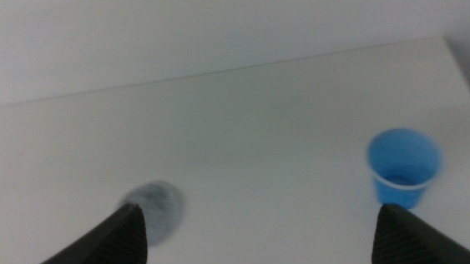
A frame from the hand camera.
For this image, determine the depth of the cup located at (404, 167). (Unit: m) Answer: 0.417
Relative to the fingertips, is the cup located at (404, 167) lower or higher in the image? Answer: Higher.
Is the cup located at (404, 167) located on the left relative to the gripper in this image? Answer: No.
